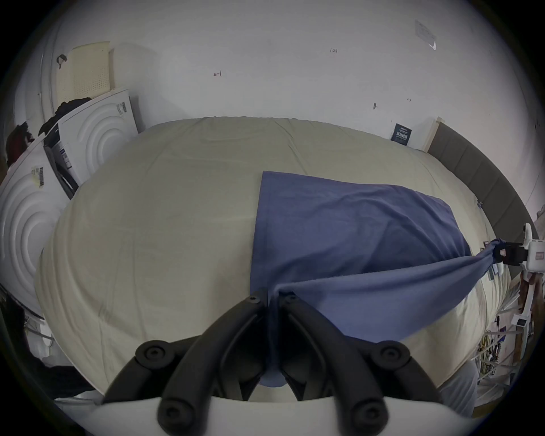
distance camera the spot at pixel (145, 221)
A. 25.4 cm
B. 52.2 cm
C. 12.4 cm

A

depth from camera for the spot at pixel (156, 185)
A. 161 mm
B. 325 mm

B

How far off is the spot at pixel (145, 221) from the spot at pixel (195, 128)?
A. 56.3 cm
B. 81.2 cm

A

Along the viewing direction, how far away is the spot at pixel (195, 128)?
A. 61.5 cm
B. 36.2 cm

A

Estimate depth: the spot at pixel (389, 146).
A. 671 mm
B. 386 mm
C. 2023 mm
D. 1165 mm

A

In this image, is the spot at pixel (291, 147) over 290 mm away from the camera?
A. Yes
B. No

A

